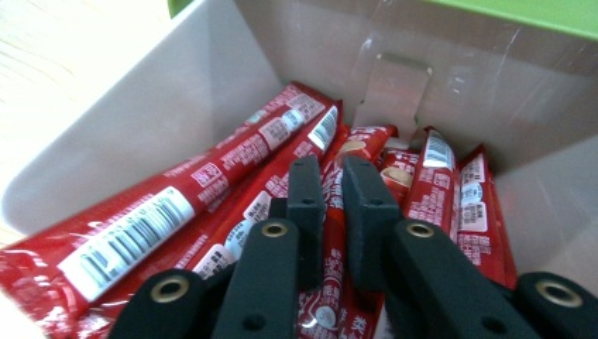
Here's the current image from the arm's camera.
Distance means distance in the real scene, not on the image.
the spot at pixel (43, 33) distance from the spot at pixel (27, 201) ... 31.4 centimeters
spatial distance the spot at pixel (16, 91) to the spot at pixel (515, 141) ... 34.9 centimeters
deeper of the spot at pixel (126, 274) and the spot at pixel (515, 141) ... the spot at pixel (515, 141)
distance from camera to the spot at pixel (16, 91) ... 24.8 centimeters
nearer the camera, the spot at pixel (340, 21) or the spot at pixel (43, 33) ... the spot at pixel (340, 21)
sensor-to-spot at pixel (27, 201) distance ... 7.3 centimeters
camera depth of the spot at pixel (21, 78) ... 25.6 centimeters
